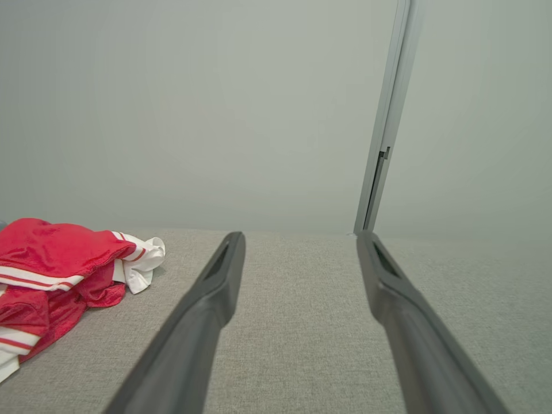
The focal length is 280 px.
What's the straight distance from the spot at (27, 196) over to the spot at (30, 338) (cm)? roughly 61.3 centimetres
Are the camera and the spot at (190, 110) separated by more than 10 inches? yes
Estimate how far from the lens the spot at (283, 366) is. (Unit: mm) roughly 240 millimetres
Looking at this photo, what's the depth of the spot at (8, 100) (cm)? roughly 61.3 centimetres
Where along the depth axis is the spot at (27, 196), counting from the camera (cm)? roughly 69.8 centimetres
